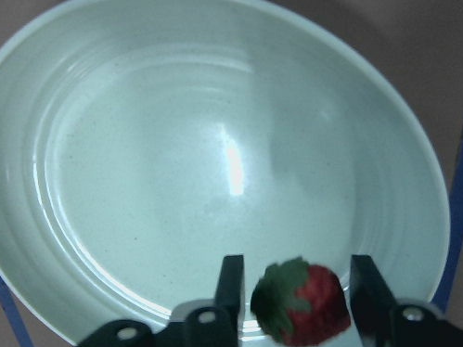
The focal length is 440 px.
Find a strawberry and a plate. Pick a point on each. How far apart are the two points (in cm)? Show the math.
Strawberry: pixel (298, 298), depth: about 13.9 cm
Plate: pixel (160, 129), depth: about 17.7 cm
Gap across the image: about 7.9 cm
Depth gap = 17.7 - 13.9 = 3.8 cm
Total distance = sqrt(gap across the image^2 + depth gap^2) = sqrt(7.9^2 + 3.8^2) = 8.8 cm
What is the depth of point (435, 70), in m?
0.156
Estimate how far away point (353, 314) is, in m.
0.150
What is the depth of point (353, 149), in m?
0.166
